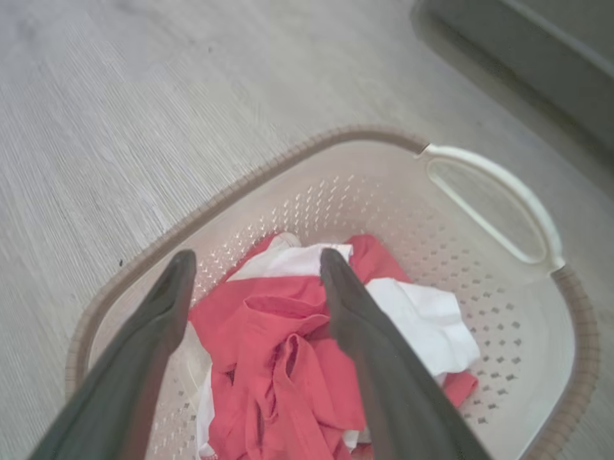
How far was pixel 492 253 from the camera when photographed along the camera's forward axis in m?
0.24

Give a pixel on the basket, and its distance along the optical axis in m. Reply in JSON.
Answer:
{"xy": [577, 319], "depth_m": 0.203}

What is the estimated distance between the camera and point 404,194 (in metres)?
0.26

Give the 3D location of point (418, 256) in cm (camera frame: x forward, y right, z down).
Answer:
(29.1, 9.7, 2.3)

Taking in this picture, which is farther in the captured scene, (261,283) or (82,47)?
(82,47)

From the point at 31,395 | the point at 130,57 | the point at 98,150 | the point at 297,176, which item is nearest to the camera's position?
the point at 297,176

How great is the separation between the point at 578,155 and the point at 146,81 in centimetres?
64.6

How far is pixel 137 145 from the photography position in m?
0.41

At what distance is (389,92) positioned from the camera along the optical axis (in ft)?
1.62

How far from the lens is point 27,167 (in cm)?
38.1

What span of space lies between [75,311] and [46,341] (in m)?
0.04

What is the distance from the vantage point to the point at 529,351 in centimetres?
22.5

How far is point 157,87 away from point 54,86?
171mm

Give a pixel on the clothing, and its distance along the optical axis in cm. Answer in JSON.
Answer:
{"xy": [283, 358], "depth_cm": 24.6}

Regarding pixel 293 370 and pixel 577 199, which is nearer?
pixel 293 370

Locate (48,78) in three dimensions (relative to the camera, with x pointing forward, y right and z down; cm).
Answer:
(44.3, -42.4, -24.9)

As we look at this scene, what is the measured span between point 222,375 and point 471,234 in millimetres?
226

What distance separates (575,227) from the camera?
17.03 inches

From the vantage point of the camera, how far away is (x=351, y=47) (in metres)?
0.53
